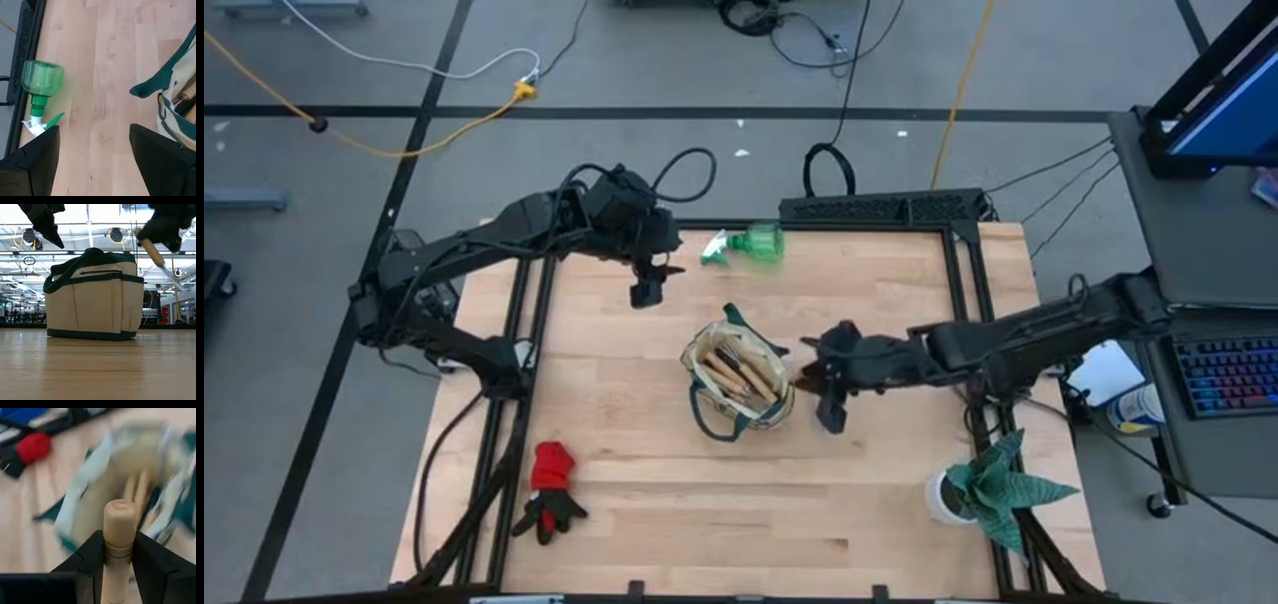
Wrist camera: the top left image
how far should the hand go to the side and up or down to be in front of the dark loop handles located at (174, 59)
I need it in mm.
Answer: Right: 120 millimetres and up: 25 millimetres.
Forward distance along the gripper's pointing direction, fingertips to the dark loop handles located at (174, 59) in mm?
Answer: 145 millimetres.
